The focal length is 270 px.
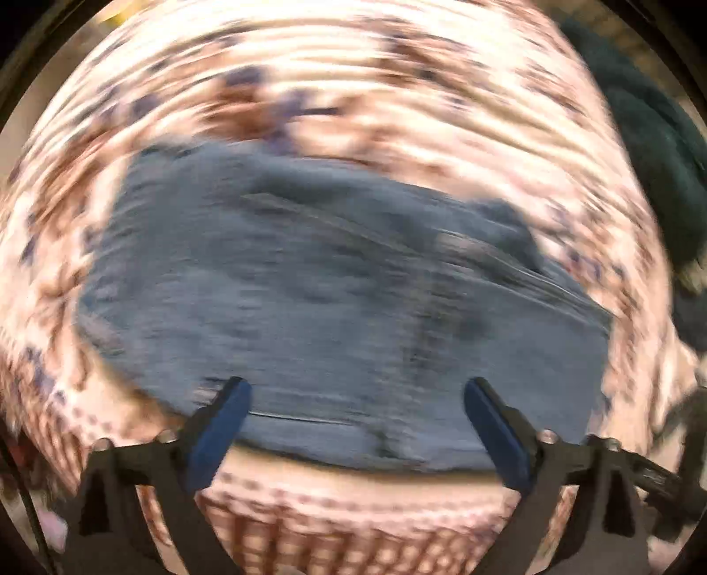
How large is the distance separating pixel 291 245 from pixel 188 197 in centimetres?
9.6

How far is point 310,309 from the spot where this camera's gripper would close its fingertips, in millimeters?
64

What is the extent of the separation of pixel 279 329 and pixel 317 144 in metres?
0.156

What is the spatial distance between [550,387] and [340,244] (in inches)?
8.80

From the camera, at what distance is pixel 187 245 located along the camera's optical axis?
0.168 metres

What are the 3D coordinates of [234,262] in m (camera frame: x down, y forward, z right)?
(-0.027, 0.174, -0.084)

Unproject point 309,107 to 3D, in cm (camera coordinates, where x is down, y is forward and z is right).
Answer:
(-18.2, 20.4, -4.4)

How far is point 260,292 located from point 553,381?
26.1 centimetres

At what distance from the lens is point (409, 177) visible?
8.69 inches

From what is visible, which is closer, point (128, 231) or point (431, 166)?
point (128, 231)

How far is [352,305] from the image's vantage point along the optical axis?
18.3 centimetres

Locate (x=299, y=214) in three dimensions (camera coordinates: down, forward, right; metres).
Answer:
(-0.061, 0.181, -0.040)

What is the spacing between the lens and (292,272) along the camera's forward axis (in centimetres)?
17.9

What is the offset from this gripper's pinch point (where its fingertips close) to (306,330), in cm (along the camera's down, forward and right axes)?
(-1.5, 4.6, -3.3)

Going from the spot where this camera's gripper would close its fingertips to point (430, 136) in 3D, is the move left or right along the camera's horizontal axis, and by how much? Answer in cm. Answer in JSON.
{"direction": "right", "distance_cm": 7.6}

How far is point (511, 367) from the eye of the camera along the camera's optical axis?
0.194 metres

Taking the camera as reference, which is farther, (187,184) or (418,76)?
(418,76)

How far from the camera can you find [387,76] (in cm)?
22.7

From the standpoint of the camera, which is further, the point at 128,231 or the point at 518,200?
the point at 518,200

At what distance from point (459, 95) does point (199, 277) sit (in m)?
0.355

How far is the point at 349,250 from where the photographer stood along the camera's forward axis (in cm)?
18.6

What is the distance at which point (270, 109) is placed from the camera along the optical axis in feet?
0.641

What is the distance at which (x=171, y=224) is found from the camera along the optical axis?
0.547ft

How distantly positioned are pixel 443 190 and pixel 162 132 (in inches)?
10.92

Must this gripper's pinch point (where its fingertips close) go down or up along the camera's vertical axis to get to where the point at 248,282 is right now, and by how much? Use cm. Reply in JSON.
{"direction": "up", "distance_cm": 4.8}
